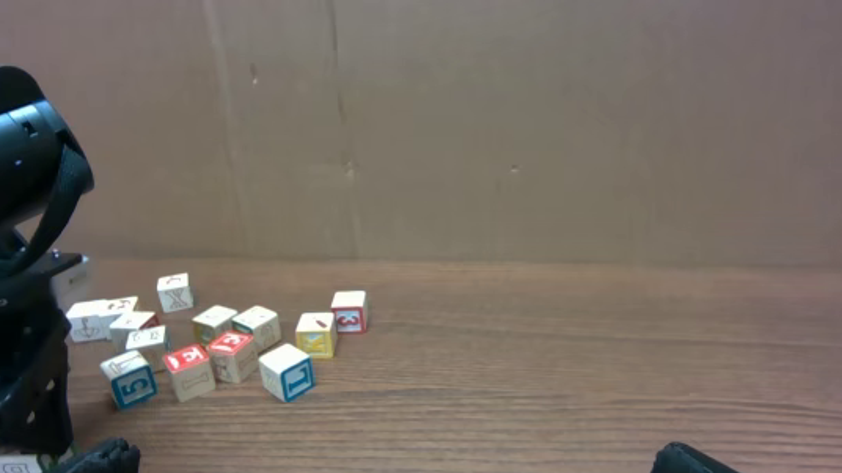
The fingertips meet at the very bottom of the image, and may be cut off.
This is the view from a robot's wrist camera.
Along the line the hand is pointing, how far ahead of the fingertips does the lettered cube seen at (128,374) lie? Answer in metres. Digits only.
0.261
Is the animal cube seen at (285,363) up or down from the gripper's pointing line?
down
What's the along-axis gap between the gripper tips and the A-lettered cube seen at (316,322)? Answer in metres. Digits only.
0.323
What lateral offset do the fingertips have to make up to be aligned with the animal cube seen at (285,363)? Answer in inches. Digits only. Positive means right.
-3.9
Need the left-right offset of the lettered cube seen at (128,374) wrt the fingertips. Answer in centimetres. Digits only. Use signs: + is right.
-22.4
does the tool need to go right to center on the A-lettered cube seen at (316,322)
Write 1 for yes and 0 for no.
0
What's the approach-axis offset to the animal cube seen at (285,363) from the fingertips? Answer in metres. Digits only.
0.261
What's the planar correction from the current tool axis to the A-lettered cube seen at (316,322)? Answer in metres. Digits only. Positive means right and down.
-0.084, 0.150
